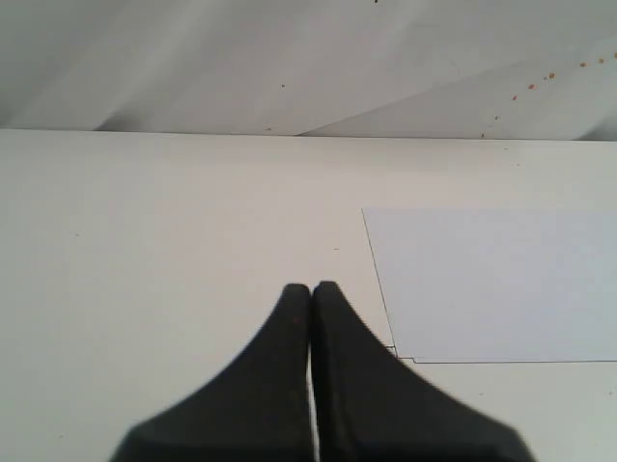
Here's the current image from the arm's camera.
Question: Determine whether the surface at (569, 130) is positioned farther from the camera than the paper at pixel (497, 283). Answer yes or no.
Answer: yes

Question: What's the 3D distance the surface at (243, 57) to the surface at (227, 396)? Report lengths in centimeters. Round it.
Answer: approx. 64 centimetres

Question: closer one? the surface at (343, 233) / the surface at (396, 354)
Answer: the surface at (396, 354)

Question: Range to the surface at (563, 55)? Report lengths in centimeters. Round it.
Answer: approx. 66 centimetres

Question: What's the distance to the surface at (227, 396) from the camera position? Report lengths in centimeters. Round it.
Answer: approx. 7 centimetres

